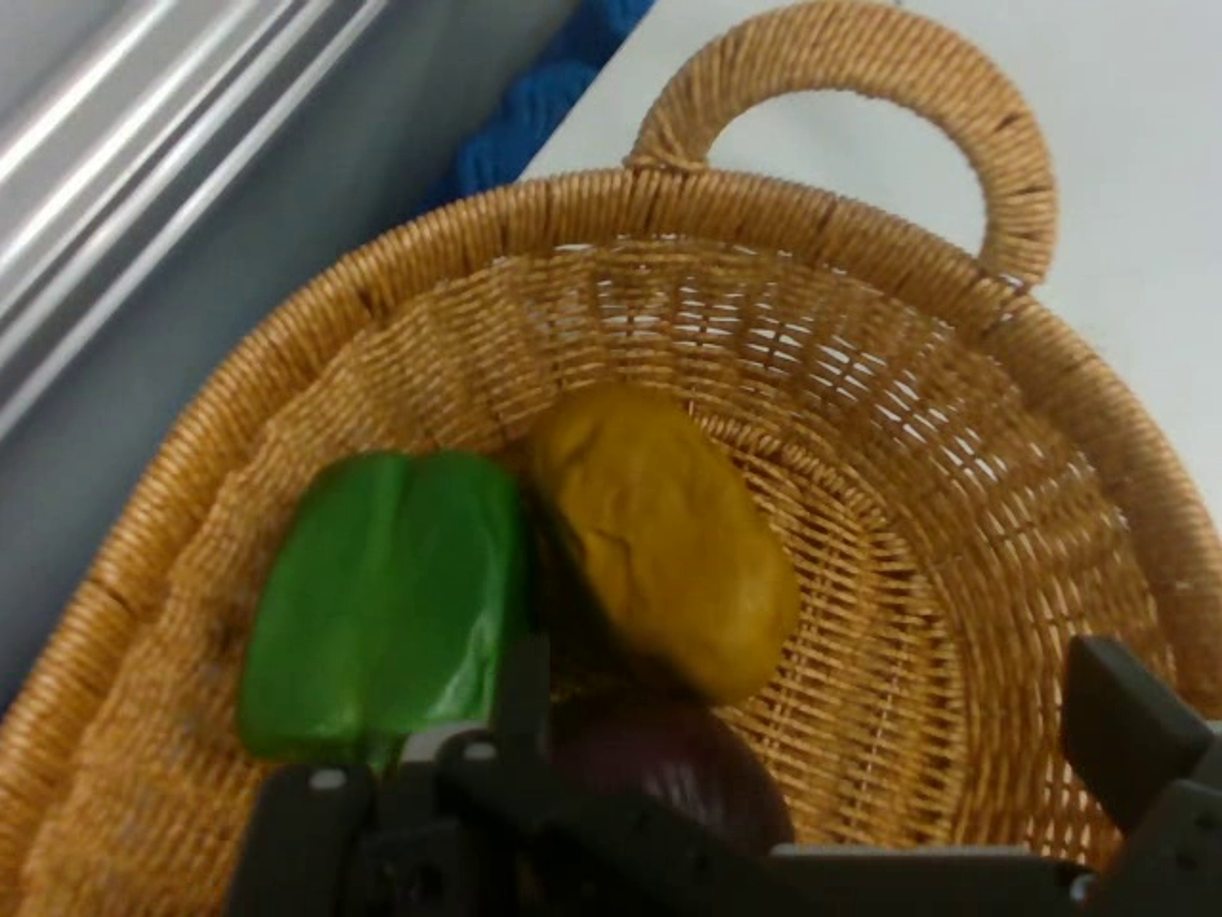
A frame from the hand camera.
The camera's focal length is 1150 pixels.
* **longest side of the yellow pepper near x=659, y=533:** 9.0 centimeters
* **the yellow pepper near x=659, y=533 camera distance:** 28.8 centimeters
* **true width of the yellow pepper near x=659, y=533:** 4.9 centimeters
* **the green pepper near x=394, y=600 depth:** 27.1 centimeters
